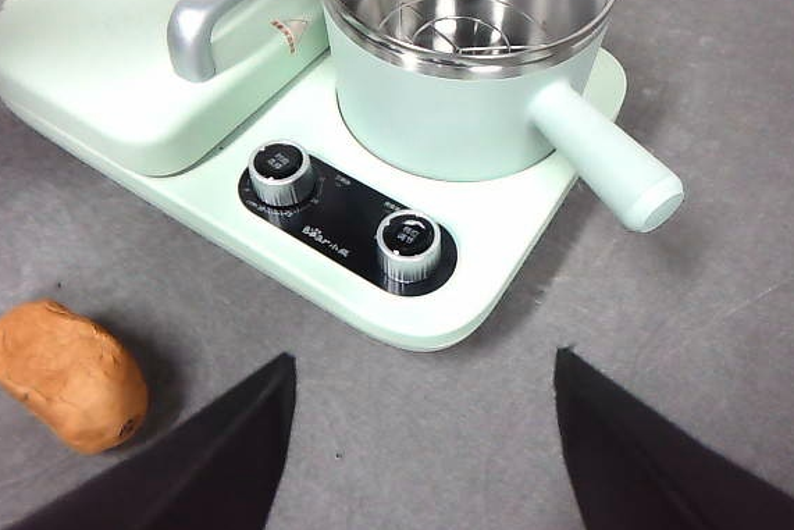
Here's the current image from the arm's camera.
In the camera view, does sliding the knob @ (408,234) toward the potato mean moving it left or right?

left

If y counts upward from the bottom of the image, does max(y of the lid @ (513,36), y of the knob) equal the y of the lid?

yes

For the lid to stay on its side of the gripper but get farther away, must it move left or right in the camera's view?

right

True or false: from the camera, it is false that the potato is left of the knob?

false

Which has less clearance from the photo's top edge, the knob or the lid?

the lid

